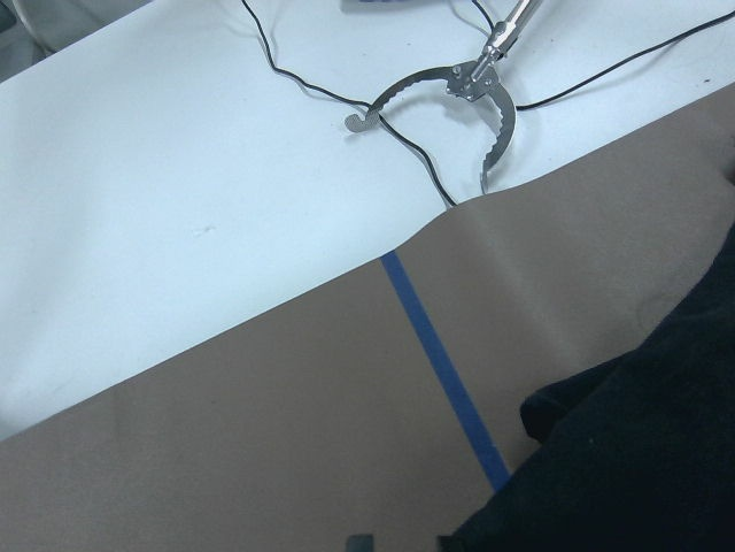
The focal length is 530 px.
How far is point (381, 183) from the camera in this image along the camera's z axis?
1.627 ft

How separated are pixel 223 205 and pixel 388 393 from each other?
1.091ft

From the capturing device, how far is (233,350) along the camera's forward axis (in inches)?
12.74

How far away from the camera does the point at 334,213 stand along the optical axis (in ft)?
1.619

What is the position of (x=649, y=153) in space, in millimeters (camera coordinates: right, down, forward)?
(162, -72, 307)

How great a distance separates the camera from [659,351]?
0.222 meters

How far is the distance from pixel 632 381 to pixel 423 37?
0.479 metres

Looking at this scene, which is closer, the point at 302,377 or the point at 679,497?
the point at 679,497

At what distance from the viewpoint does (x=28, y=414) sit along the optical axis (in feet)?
1.573

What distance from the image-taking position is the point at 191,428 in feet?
1.005

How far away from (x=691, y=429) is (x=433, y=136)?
1.205 feet

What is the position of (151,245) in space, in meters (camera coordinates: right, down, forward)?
(-0.220, -0.034, 0.542)

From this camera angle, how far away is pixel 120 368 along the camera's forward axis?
1.561ft

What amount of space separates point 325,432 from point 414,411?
4.9 centimetres

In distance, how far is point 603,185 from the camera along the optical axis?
306 mm

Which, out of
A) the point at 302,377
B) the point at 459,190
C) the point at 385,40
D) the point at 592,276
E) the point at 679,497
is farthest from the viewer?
the point at 385,40

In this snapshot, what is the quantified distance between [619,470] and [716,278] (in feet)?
0.365

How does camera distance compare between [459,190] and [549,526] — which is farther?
[459,190]

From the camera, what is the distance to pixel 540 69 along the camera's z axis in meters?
0.511

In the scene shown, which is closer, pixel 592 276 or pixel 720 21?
pixel 592 276

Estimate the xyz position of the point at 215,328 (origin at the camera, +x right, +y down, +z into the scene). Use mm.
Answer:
(-133, 43, 466)

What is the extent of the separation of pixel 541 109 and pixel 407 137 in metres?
0.125

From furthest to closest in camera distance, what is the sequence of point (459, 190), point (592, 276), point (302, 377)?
1. point (459, 190)
2. point (302, 377)
3. point (592, 276)
